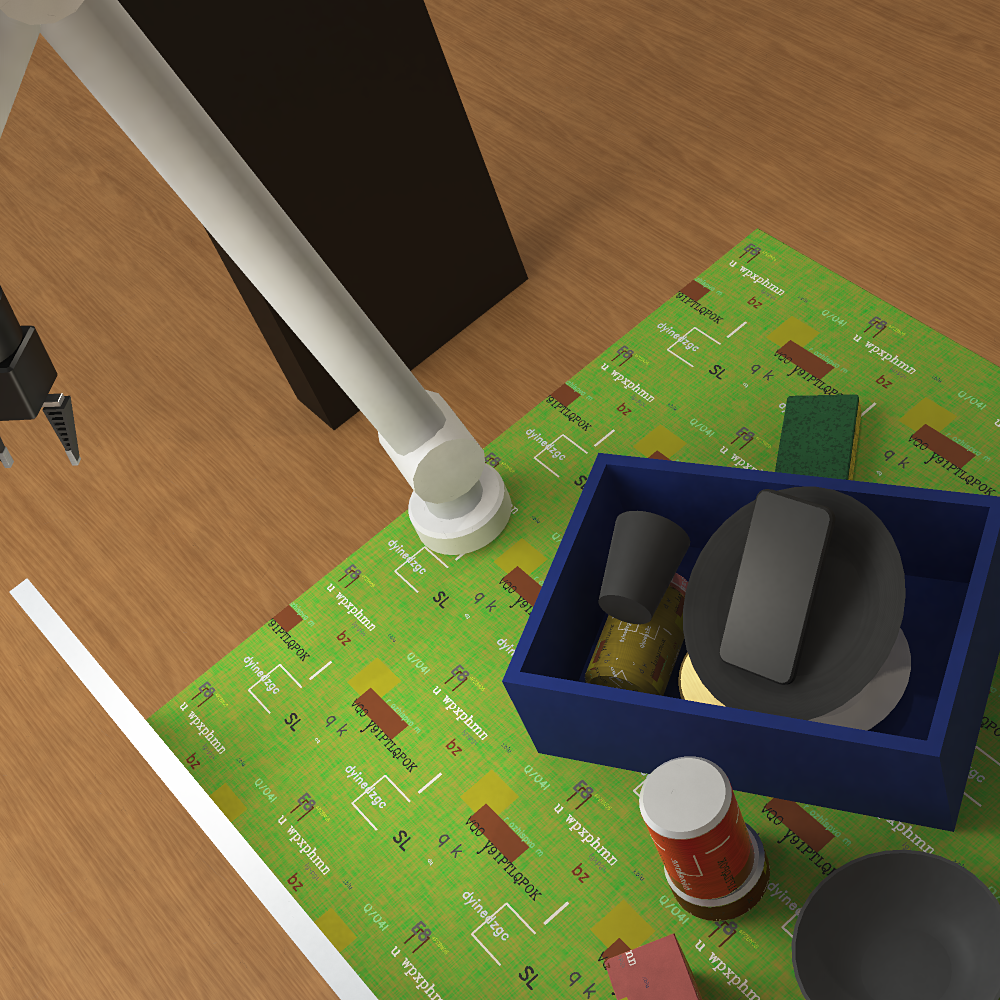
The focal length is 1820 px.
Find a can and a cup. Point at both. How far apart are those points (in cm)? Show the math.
Can: at (697, 827), depth ~ 141.1 cm
Cup: at (641, 565), depth ~ 160.7 cm
Offset in the image plane ~ 19.8 cm
Depth offset = 160.7 - 141.1 = 19.6 cm
Straight-line distance = sqrt(offset in the image plane**2 + depth offset**2) = sqrt(19.8**2 + 19.6**2) = 27.9 cm
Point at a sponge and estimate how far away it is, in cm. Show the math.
Pixel: (820, 436)
Edges: (782, 428), (857, 438)
Size in the image = sqrt((857 - 782)**2 + (438 - 428)**2) = 76 px
Real size ~ 7.4 cm
Depth = focal length * real size / size in the image = 1820 * 7.4 / 76 = 177.2 cm
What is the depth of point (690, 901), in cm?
149.9
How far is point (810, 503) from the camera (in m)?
1.525
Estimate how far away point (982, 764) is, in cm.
153.8
